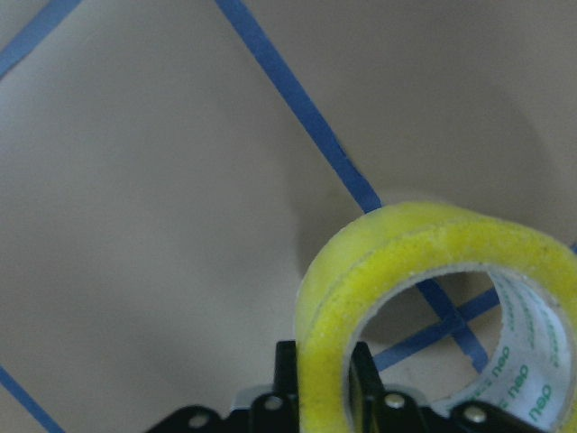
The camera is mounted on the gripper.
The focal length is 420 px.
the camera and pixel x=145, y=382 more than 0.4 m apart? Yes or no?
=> no
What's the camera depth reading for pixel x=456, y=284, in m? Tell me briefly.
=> The camera is 0.210 m from pixel x=456, y=284.
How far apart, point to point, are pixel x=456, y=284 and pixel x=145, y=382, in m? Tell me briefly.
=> approx 0.180 m
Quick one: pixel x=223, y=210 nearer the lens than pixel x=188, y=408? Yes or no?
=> no
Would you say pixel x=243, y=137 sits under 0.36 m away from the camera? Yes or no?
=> yes
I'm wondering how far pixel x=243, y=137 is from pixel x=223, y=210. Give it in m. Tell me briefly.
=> Close to 0.038 m.
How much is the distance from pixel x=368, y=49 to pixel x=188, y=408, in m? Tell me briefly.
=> That's roughly 0.156 m.
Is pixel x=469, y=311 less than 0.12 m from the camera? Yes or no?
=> no
